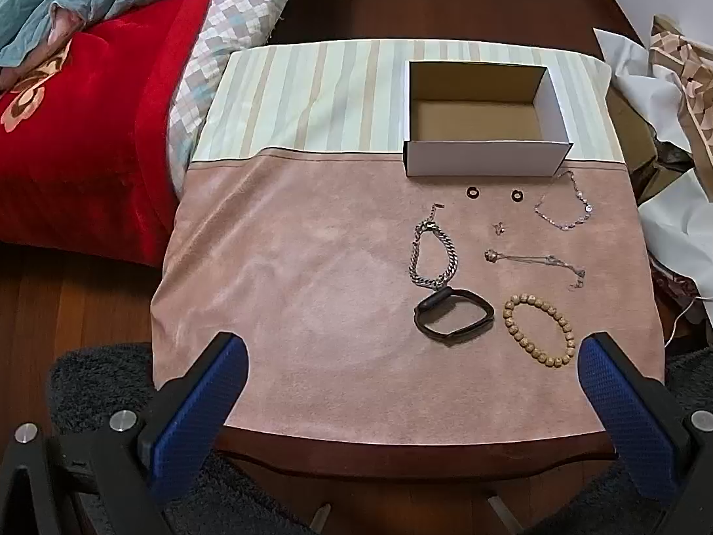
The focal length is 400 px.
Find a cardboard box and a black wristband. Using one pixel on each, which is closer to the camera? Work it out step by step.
Cardboard box: at (471, 117), depth ≈ 50.1 cm
Black wristband: at (442, 294), depth ≈ 39.1 cm
Compare the depths: 39.1 < 50.1
Closer to the camera: black wristband
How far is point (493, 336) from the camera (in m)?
0.39
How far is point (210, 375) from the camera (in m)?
0.09
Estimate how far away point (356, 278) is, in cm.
41.4
